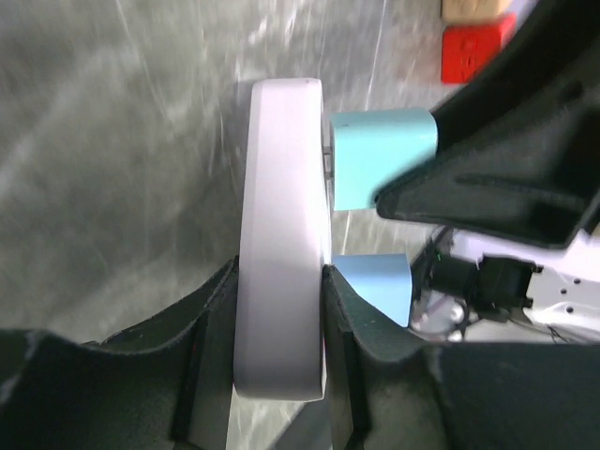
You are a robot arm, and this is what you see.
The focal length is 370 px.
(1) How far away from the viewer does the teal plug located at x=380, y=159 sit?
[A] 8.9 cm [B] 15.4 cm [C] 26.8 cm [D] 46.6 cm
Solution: B
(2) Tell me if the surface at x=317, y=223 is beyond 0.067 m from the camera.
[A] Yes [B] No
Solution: A
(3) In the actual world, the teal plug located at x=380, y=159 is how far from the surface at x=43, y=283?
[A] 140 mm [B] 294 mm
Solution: A
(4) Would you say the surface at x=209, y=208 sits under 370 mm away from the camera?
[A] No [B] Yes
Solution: B
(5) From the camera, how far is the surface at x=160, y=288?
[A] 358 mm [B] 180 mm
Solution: B
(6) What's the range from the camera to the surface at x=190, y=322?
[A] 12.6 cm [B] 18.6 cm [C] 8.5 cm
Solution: C
